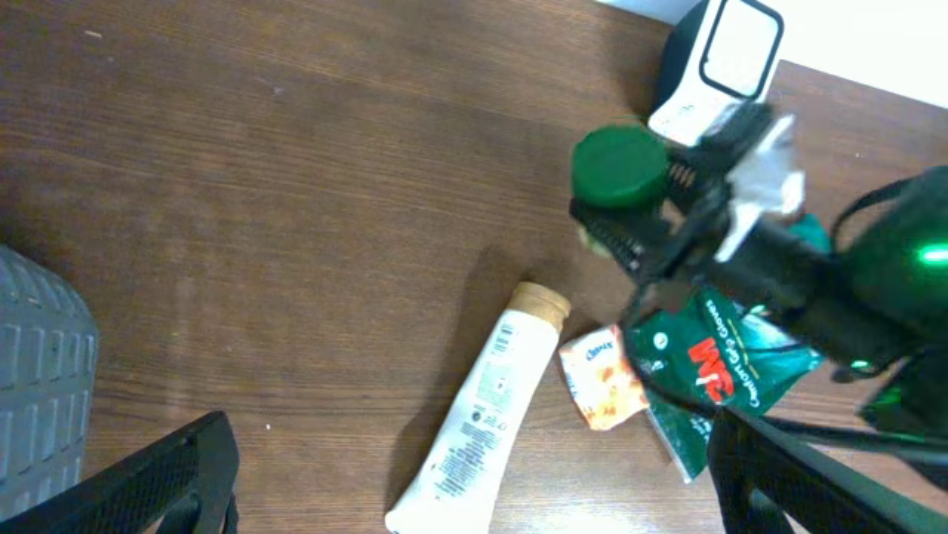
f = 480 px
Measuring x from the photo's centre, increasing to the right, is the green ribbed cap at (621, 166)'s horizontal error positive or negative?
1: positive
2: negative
1
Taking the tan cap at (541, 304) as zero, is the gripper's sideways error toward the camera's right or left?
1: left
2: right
1
